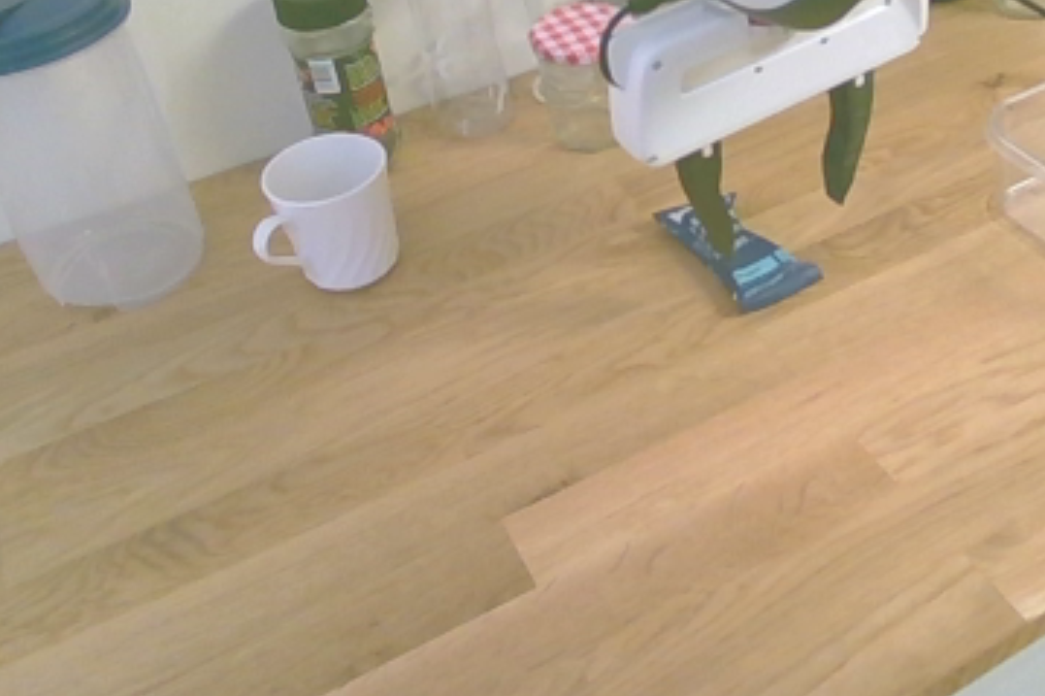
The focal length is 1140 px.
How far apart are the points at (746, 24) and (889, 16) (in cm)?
10.2
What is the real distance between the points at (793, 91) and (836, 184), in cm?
10.2
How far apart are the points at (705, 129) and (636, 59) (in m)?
0.07
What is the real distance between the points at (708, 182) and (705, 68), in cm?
7.9
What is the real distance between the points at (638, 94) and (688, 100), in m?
0.03
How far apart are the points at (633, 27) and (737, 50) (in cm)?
6.3
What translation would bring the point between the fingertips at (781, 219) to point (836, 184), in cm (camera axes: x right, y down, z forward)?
3.5, -2.2, 0.1
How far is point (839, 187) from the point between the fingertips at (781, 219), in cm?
4.2
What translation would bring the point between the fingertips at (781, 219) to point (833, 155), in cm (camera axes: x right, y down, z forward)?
3.2, -4.0, -1.0
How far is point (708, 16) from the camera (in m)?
0.60
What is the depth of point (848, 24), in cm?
64.6
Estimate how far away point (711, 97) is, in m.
0.62
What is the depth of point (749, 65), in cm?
62.3
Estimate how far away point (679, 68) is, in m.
0.60
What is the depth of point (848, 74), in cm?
66.6
